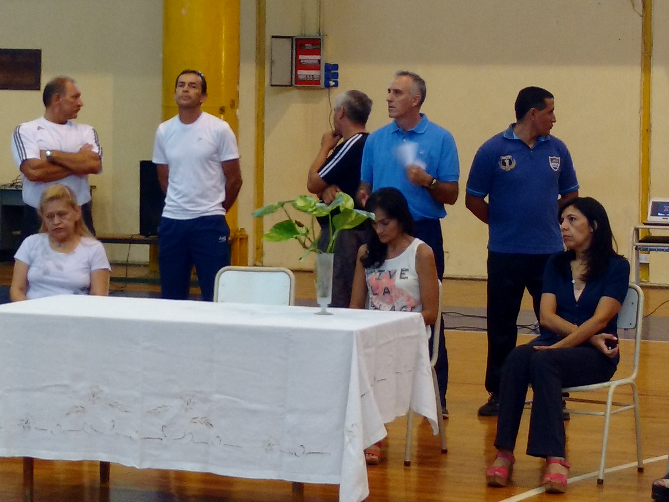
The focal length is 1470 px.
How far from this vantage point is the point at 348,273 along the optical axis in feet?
20.1

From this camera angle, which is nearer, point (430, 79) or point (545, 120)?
point (545, 120)

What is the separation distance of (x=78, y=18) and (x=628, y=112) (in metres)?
4.84

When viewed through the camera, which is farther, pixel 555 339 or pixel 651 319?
pixel 651 319

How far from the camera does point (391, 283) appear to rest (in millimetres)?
6109

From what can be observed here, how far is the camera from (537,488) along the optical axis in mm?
5645

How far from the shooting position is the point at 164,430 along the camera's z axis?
4877 millimetres

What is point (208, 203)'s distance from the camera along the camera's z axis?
22.7 feet

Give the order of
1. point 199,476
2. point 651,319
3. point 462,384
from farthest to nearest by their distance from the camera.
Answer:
point 651,319, point 462,384, point 199,476

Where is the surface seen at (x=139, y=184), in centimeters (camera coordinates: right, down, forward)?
(-173, -59, 1302)

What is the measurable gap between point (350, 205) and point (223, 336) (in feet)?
3.30

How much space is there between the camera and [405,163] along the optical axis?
6.66m

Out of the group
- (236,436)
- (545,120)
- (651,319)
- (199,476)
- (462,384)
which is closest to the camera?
(236,436)

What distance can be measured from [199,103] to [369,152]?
83cm

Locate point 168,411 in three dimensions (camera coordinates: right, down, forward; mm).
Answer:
(-548, 531, 4864)

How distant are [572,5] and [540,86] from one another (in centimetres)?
81

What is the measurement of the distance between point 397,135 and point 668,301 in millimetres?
5674

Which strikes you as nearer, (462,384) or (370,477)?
(370,477)

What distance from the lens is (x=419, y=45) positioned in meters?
12.6

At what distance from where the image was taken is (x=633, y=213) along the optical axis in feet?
40.6

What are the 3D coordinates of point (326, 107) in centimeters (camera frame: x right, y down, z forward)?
(-7, -123, 1273)

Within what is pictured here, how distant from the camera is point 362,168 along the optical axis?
22.3 ft

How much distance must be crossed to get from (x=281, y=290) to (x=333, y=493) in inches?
34.4
